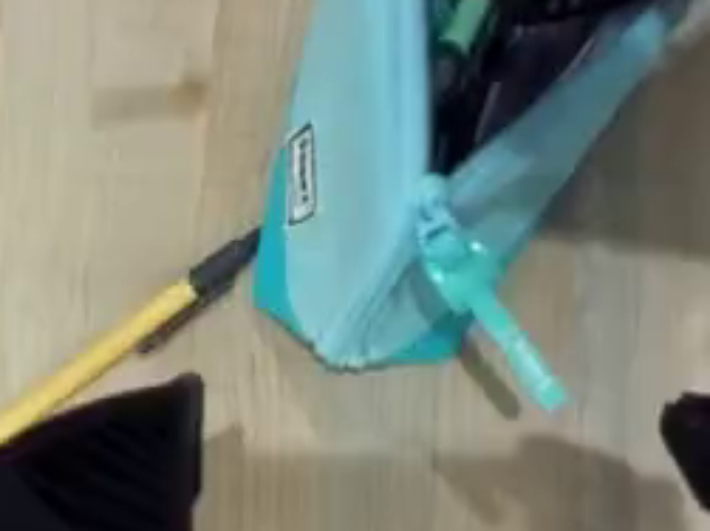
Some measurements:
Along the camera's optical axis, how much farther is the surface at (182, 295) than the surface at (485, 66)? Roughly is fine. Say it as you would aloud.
Six centimetres

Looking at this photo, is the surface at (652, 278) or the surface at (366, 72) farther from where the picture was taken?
The surface at (652, 278)

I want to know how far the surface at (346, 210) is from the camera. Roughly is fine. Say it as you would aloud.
Thirty-two centimetres

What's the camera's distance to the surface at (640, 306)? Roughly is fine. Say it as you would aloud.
Thirty-eight centimetres

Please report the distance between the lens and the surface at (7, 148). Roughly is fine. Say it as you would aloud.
Forty centimetres

